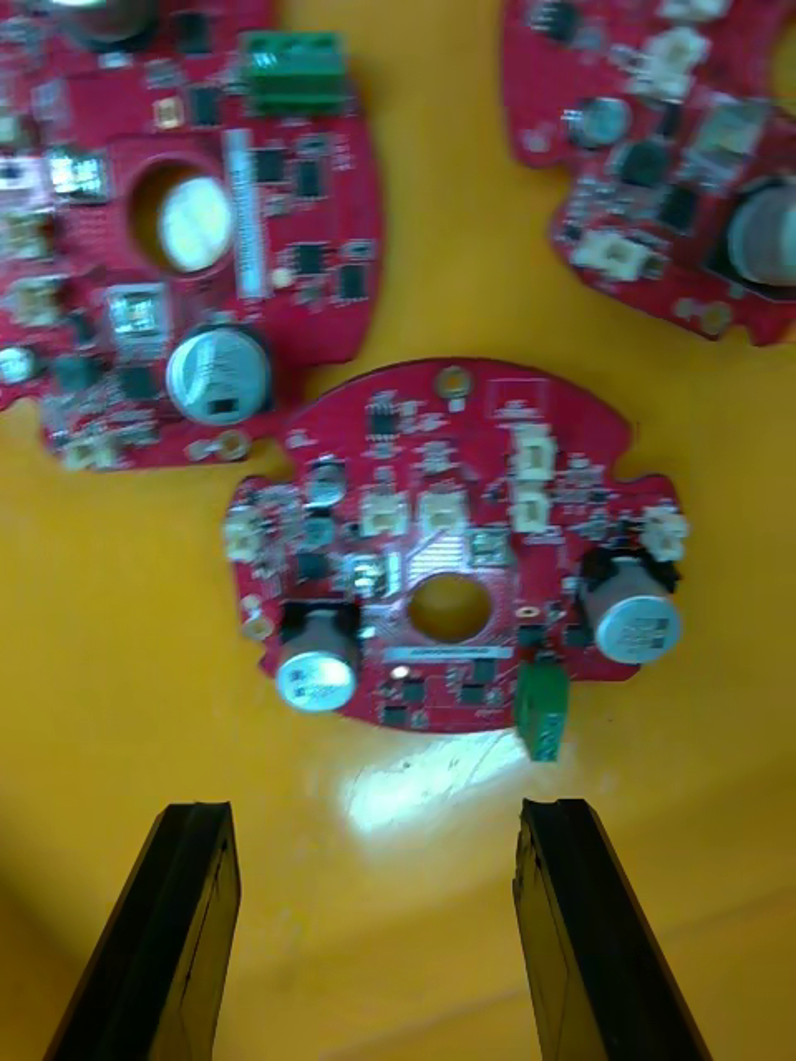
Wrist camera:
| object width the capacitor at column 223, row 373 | 1.7 cm |
